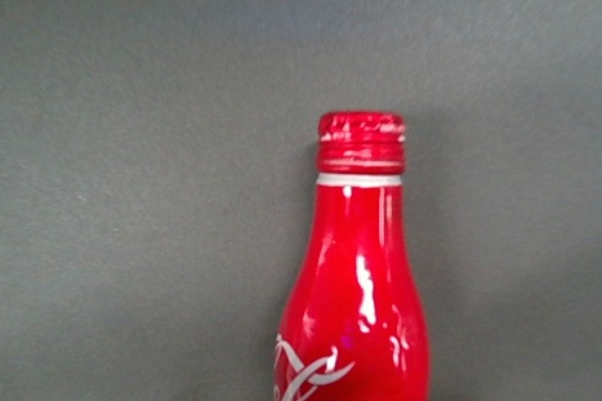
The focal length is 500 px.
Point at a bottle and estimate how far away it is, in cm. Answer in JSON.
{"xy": [352, 369], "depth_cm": 14.2}
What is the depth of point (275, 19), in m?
0.174
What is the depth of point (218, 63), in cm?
17.6
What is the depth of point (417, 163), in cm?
18.2
